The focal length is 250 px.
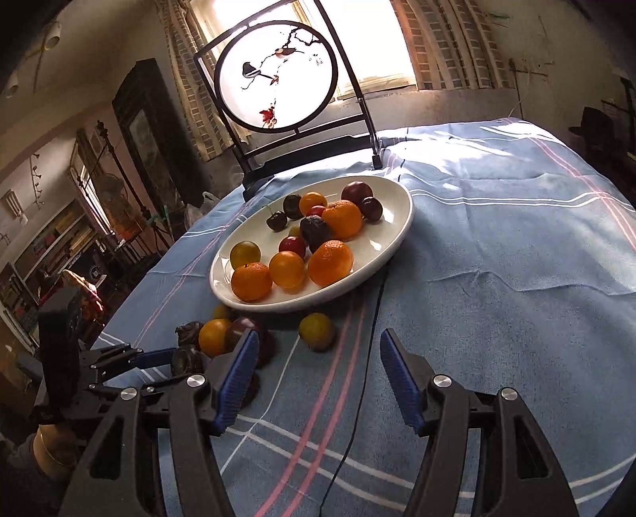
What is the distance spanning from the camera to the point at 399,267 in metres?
0.21

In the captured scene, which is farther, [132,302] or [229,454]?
[132,302]

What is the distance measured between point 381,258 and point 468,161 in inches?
12.98

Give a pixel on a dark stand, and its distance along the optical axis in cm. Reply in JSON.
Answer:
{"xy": [276, 76], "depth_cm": 42.6}

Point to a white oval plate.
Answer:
(394, 223)

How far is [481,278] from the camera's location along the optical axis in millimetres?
160

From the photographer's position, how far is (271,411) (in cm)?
15.4

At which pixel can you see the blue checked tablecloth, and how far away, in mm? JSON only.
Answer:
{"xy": [497, 318], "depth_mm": 135}

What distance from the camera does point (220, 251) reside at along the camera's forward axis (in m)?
0.32

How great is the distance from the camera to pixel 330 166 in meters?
0.56

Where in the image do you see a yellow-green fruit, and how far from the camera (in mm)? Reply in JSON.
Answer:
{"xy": [317, 331], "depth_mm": 178}

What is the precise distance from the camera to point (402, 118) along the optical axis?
37.98 inches

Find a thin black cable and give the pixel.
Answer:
[367, 366]

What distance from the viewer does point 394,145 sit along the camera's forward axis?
531 mm

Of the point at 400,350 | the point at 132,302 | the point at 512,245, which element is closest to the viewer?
the point at 400,350

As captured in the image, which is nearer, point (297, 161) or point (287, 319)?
point (287, 319)

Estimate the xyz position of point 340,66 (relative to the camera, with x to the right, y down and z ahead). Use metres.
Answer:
(0.046, -0.470, 0.416)

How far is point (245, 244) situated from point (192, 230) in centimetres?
34.8

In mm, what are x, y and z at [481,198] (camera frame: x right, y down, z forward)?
(208, -93, 257)

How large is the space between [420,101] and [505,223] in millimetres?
1031

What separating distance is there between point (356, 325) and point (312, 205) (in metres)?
0.19

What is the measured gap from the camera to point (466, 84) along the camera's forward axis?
0.62 metres
